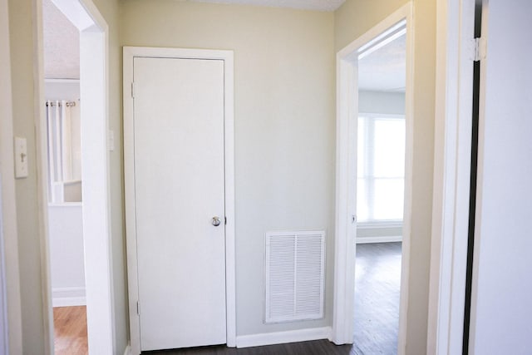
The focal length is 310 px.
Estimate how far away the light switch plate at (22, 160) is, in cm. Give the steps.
Edge pixels: (20, 137), (21, 178)
Real size ≈ 11.7 cm
Apparent size = √((21 − 20)² + (178 − 137)²) = 41 px
Depth = focal length × real size ÷ apparent size = 310 × 11.7 ÷ 41 = 88.5 cm
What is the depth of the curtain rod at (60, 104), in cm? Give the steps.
Edge pixels: (45, 104), (76, 104)
Real size ≈ 41.4 cm
Apparent size = 76 − 45 = 31 px
Depth = focal length × real size ÷ apparent size = 310 × 41.4 ÷ 31 = 414.0 cm
